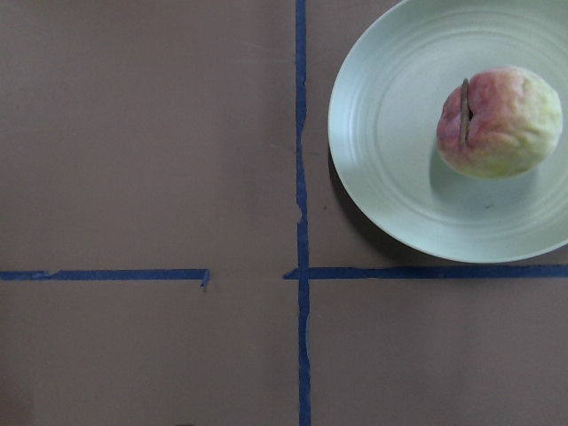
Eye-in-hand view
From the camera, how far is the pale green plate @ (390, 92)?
35.6 cm.

